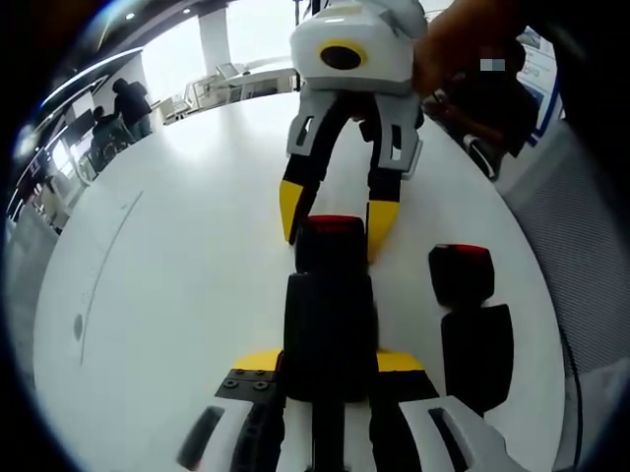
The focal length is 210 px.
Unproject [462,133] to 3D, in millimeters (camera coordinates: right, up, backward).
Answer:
(559, 484, -613)

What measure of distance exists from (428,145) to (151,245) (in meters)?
0.42

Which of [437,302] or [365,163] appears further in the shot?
[365,163]

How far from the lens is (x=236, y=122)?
14.01 inches

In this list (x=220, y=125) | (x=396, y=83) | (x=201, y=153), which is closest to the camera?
(x=396, y=83)

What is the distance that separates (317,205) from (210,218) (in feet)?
0.37

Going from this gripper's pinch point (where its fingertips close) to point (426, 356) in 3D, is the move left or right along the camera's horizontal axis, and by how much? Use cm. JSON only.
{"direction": "right", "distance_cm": 6.7}

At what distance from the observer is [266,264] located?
0.16 m

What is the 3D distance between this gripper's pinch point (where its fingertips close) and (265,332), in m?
0.05

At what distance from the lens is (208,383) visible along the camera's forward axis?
4.31 inches

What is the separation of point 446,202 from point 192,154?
1.314 ft

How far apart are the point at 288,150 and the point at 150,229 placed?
20.1 centimetres

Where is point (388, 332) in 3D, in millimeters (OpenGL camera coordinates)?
(44, -56, -132)

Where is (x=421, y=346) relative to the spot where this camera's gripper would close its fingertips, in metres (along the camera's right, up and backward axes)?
(0.064, -0.008, -0.009)

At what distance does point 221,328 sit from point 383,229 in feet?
0.45

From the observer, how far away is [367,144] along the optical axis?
0.27 m

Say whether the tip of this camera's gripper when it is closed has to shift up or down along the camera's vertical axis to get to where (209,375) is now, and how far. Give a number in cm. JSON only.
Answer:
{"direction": "down", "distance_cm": 3.0}

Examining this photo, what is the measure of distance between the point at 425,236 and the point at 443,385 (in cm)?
12.9

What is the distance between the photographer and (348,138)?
0.28 meters

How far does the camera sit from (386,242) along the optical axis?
0.567 ft

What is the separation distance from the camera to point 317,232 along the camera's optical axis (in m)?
0.14

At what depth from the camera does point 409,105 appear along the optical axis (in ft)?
0.38

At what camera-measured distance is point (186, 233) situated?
0.605 feet

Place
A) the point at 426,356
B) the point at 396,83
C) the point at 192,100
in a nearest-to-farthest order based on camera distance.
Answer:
the point at 396,83
the point at 426,356
the point at 192,100

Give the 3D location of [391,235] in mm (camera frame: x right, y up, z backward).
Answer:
(58, 14, -177)

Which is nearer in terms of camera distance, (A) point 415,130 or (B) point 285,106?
(A) point 415,130
